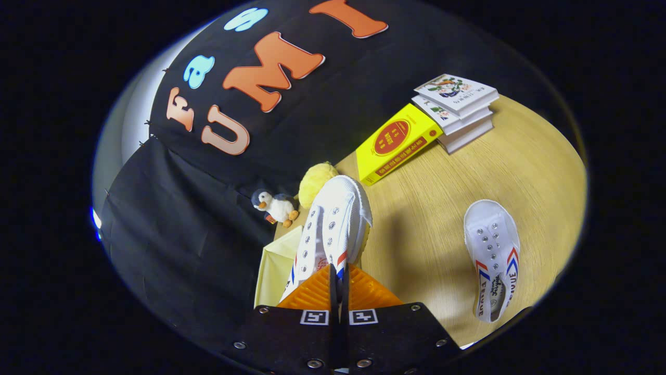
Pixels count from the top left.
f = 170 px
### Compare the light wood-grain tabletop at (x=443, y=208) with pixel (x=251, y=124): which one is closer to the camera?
The light wood-grain tabletop at (x=443, y=208).

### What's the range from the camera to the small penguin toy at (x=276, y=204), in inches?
27.2 in.

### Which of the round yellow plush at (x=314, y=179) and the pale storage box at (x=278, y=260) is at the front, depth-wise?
The pale storage box.

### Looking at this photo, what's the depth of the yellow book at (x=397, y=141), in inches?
16.0 in.

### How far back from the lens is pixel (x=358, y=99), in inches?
21.5 in.

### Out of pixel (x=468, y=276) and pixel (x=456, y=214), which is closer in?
Pixel (x=468, y=276).

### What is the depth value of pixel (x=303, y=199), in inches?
22.0 in.

